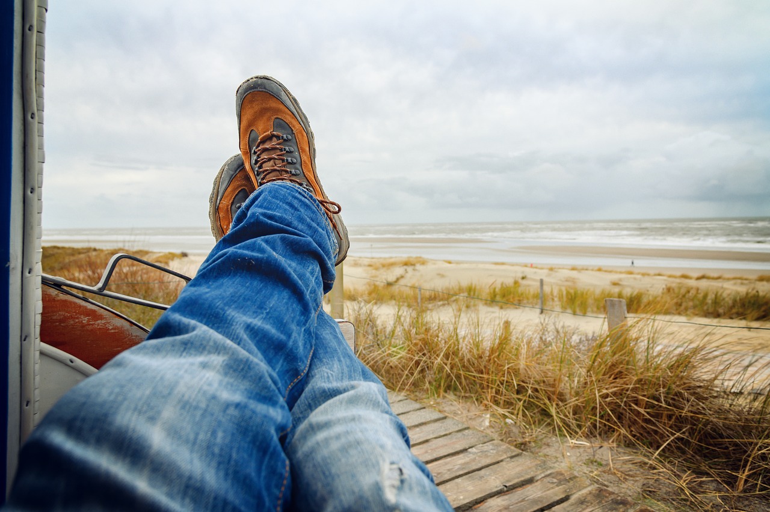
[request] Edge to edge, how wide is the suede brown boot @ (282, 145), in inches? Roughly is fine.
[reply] That'd be about 4 in.
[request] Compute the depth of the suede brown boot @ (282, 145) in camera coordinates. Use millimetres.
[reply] 662 mm, roughly.
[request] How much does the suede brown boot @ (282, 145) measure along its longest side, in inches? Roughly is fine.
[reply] It comes to about 11 in.
